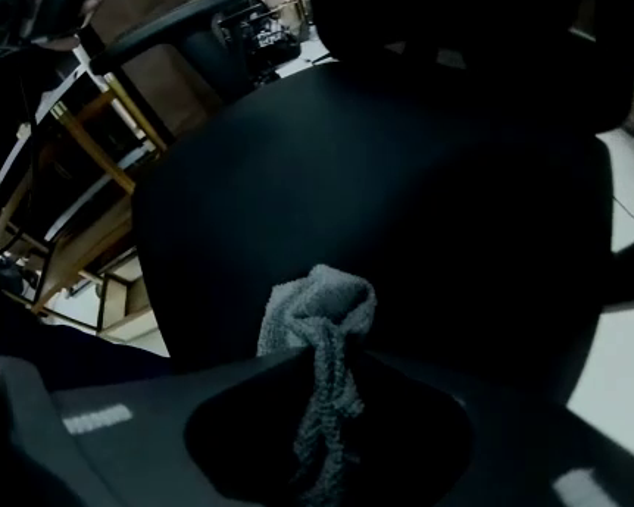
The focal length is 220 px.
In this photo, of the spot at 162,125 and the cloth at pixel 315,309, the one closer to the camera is the cloth at pixel 315,309.
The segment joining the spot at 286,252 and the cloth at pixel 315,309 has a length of 6.3 centimetres.
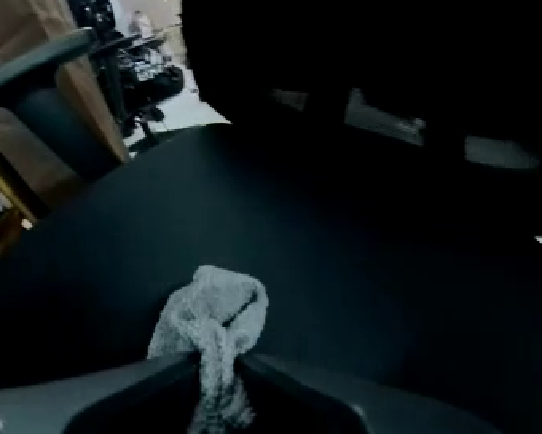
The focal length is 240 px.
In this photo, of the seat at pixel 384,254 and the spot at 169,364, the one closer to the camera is the spot at 169,364.
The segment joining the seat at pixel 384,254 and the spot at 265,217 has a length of 9.9 centimetres.
